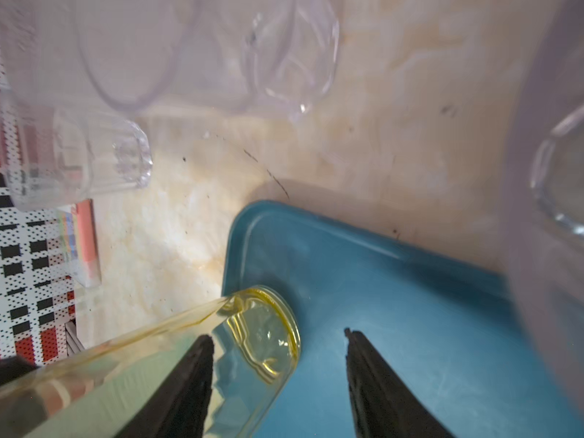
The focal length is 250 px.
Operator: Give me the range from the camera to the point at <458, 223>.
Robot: 4.4 inches
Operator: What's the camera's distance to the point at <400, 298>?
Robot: 5.0 inches
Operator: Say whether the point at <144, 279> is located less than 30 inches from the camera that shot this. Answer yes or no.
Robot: Yes
